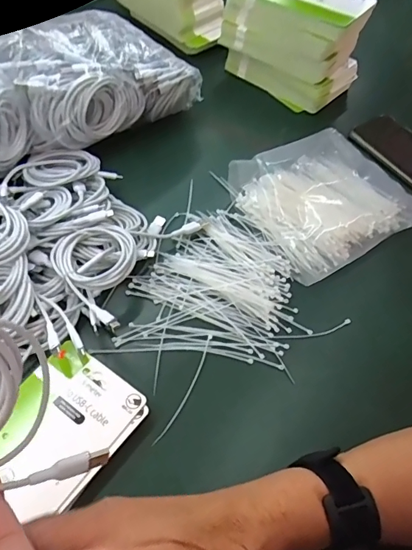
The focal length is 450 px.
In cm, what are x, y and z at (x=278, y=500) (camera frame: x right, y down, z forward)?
(4.4, 13.7, 27.0)

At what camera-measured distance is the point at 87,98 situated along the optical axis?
1.638 feet

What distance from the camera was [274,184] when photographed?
522 millimetres

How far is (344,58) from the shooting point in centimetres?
61.3

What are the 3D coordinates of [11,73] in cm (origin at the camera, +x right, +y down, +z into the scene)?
(-20.4, -21.2, 46.7)

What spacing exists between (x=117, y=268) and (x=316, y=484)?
25.9 centimetres

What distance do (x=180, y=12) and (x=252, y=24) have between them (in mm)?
118

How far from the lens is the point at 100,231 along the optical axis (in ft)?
1.508

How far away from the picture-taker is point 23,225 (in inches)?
17.24

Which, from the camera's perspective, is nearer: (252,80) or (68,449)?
(68,449)

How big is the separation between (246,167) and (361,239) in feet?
0.504

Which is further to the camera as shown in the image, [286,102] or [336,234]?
[286,102]

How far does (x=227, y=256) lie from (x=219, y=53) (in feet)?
1.222

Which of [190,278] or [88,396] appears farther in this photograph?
[190,278]

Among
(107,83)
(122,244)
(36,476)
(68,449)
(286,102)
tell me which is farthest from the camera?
(286,102)

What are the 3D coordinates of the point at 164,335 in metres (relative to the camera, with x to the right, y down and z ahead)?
(-0.042, 0.060, 0.441)

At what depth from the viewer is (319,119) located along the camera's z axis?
2.138ft

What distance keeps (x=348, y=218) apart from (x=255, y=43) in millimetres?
294

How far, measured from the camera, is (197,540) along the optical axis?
235 millimetres

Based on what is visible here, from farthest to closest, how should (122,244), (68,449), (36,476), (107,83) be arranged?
1. (107,83)
2. (122,244)
3. (68,449)
4. (36,476)

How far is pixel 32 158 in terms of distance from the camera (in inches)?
21.41

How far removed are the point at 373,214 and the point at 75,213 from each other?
33.5 centimetres

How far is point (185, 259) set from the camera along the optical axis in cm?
48.9
